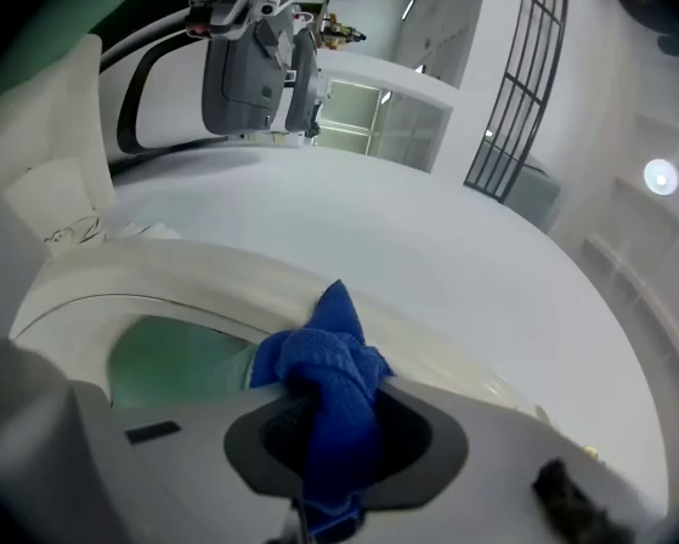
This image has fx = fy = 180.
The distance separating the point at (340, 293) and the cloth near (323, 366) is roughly 54 millimeters.
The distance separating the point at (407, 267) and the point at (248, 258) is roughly 187 millimeters.
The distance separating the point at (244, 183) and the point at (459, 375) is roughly 545 millimeters.
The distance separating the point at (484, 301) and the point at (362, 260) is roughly 177 millimeters.
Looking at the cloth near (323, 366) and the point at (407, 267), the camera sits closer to the cloth near (323, 366).
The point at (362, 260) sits 226 millimeters from the camera.
